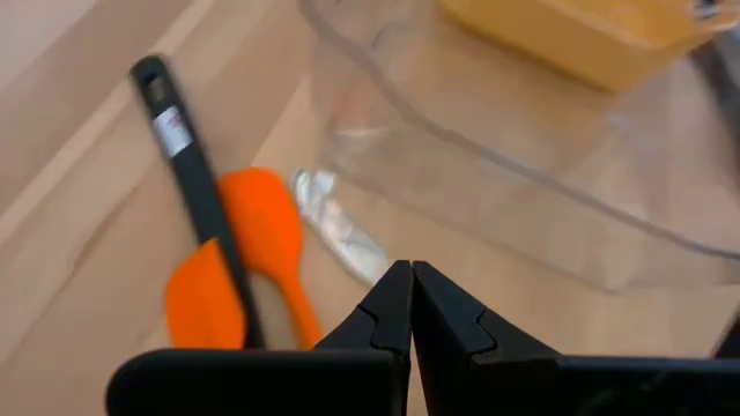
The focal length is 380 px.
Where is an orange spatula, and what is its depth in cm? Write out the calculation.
Location: (263, 214)
Edges: (250, 268), (301, 249)
Apparent size = √((301 - 250)² + (268 - 249)²) = 54 px
Real size ≈ 2.8 cm
Distance from the camera = focal length × real size / apparent size = 380 × 2.8 / 54 = 19.7 cm
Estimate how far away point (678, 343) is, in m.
0.233
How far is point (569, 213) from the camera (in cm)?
25.4
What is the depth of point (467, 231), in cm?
23.4
